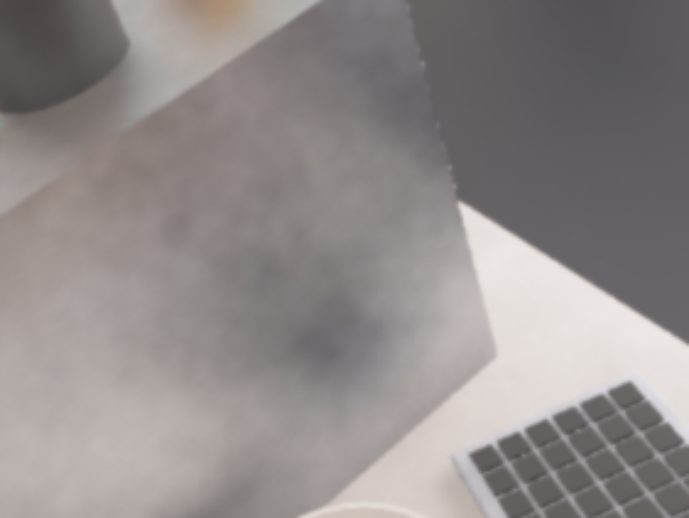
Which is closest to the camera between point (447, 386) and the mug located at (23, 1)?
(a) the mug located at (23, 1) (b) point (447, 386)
(a)
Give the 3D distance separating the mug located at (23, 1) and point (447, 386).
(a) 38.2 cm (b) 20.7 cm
(a)
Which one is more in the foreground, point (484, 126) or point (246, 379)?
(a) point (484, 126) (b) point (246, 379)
(b)
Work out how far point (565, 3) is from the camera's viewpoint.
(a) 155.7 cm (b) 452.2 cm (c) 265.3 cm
(c)
